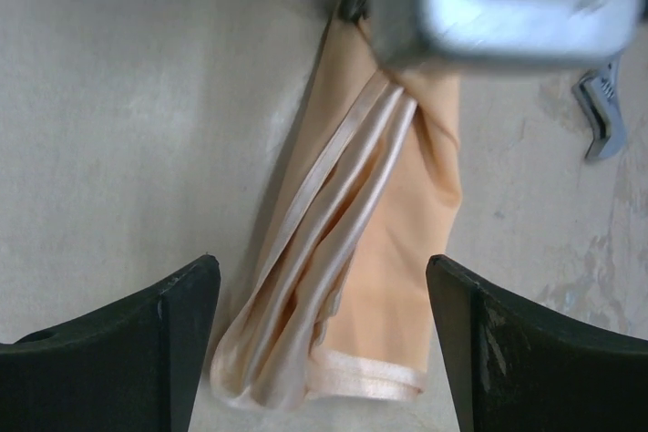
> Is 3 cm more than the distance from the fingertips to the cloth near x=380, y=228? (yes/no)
no
